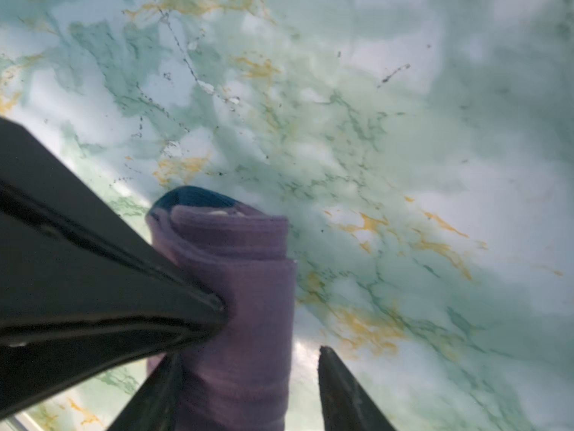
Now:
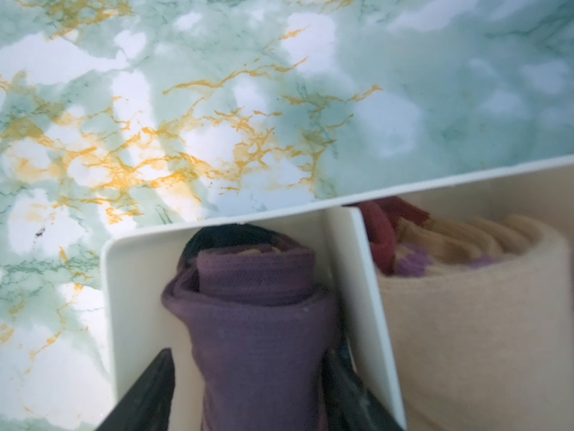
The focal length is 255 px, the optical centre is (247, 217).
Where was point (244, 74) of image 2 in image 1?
out of view
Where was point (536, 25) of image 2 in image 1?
out of view
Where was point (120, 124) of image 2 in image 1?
out of view
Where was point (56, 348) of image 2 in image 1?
out of view
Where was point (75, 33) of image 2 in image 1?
out of view
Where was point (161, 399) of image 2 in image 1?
on the gripper
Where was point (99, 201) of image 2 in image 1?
out of view
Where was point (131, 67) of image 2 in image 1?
out of view
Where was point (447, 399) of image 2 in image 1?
out of view
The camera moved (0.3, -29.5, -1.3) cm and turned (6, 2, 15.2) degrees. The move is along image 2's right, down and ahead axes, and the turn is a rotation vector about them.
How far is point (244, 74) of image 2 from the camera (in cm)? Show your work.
Match in image 1: out of view, so can't triangulate
Depth by eye ≈ 13.7 cm
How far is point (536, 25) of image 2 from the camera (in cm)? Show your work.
Match in image 1: out of view, so can't triangulate
Depth by eye ≈ 11.2 cm
